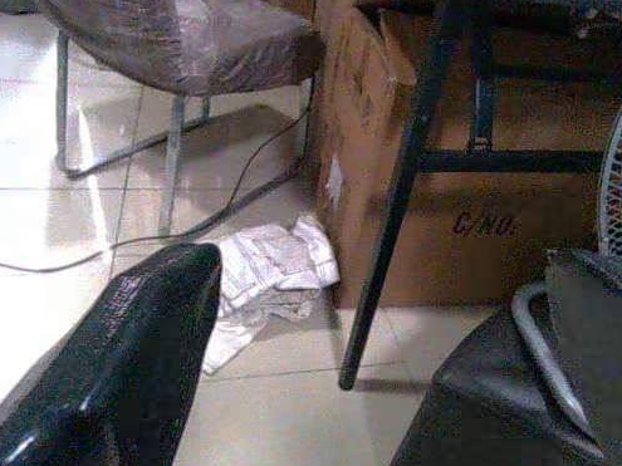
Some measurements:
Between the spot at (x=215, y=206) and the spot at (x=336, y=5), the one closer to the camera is the spot at (x=336, y=5).
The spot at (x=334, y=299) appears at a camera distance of 105 cm.
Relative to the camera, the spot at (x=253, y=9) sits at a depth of 108 cm.
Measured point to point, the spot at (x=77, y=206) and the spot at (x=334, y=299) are 61 cm apart.
